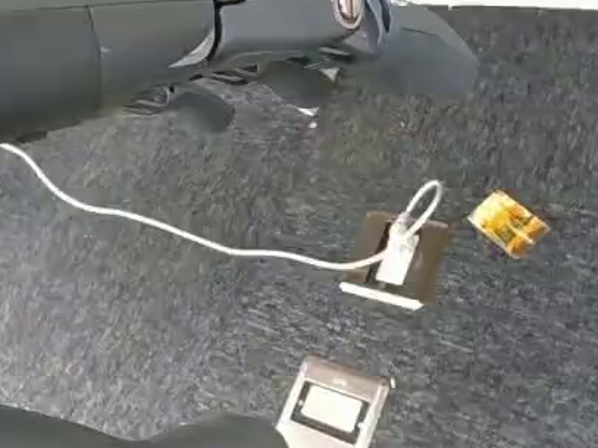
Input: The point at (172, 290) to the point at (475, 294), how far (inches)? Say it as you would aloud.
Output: seventeen inches
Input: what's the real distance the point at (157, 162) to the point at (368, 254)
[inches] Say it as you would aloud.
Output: seventeen inches
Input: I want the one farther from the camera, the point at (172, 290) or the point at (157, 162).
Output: the point at (157, 162)
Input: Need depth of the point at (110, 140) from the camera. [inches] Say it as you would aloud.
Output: forty-four inches
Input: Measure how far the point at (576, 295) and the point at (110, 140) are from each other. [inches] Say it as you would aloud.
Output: thirty-two inches
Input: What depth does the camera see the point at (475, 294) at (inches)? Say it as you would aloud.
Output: twenty-eight inches
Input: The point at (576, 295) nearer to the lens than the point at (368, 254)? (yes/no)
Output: yes
